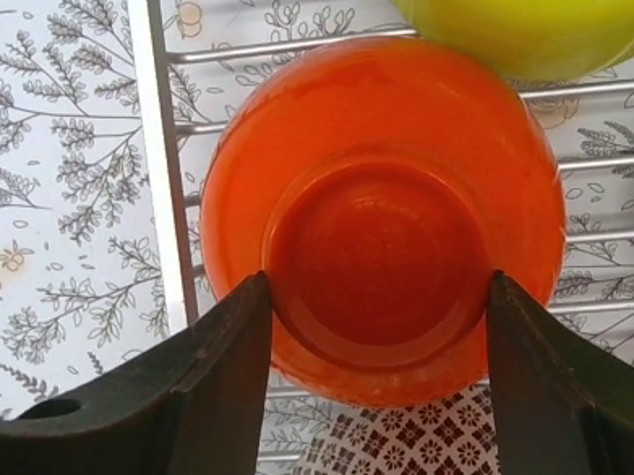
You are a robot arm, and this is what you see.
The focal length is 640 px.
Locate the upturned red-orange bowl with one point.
column 381, row 221

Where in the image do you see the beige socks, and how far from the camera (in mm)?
beige socks not found

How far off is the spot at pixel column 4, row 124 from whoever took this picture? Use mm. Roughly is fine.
278

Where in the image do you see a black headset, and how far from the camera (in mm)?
no black headset in this image

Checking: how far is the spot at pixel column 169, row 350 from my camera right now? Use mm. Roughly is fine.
102

